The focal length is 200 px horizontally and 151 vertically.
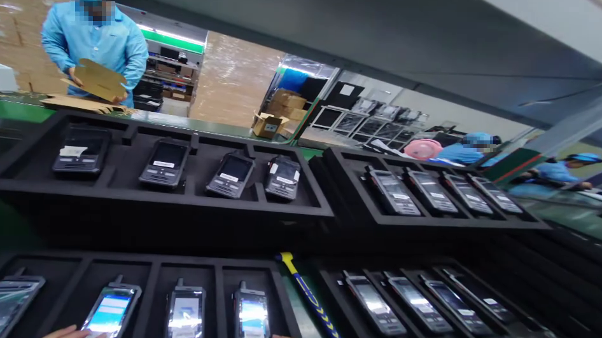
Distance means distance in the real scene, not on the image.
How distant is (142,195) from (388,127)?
223.07 inches

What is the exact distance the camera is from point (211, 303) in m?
0.289

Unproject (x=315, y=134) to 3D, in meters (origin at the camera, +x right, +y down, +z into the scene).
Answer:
(0.089, -0.341, 1.686)

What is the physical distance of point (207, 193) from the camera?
278 mm

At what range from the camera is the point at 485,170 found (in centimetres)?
76.7

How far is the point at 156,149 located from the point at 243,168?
0.154 meters

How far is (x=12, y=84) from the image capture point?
0.618 metres

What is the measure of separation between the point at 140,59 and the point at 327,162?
1456mm

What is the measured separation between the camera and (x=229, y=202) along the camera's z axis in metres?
0.279

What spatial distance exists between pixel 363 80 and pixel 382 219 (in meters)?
6.479

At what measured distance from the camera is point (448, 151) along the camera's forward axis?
337.1 cm

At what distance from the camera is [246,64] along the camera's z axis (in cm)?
298.7

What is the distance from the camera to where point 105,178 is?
7.62 inches

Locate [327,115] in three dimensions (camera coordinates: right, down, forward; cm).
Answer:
(43.1, -136.7, 442.4)

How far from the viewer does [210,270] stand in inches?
13.38

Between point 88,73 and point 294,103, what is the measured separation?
324.3 centimetres

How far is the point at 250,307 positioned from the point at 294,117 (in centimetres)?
378.8

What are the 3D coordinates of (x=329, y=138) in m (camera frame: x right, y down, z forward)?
(0.185, -0.302, 1.753)
